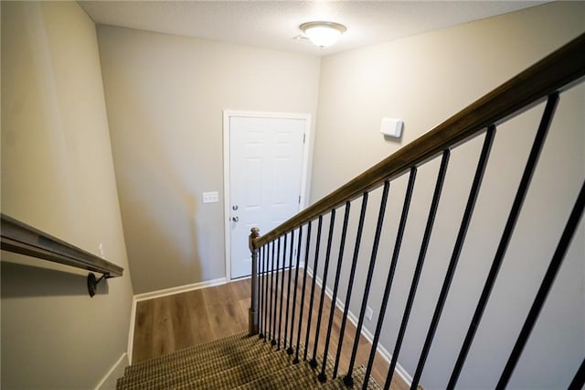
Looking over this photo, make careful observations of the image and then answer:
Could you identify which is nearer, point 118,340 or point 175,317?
point 118,340

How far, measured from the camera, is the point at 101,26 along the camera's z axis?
7.17ft

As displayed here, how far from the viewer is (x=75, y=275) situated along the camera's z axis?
1271 millimetres

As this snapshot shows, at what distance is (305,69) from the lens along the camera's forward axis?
3051mm

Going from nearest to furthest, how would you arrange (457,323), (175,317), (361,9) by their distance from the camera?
(361,9), (457,323), (175,317)

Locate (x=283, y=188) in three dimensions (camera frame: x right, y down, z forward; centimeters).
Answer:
(-11, -9, 342)

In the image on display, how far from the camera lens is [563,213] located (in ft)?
4.33

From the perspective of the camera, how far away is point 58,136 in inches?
49.9

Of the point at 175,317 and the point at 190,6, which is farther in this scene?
the point at 175,317

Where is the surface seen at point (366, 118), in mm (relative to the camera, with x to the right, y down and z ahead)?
(689, -706, 2521)

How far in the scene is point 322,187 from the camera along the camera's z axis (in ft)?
10.8

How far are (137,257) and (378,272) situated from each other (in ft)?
8.08

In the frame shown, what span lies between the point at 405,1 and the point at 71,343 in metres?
2.27

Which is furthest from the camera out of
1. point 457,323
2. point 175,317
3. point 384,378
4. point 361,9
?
point 175,317

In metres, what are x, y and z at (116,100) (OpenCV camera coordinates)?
(-1.54, -0.83, 2.39)

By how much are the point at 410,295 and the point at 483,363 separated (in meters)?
1.39

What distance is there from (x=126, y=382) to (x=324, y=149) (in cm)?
267

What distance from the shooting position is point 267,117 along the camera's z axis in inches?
119

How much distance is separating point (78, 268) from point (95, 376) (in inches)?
23.8

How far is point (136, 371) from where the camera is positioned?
1.90m

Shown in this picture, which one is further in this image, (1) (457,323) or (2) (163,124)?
(2) (163,124)

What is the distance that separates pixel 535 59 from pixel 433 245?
1242mm

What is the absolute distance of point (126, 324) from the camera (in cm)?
243
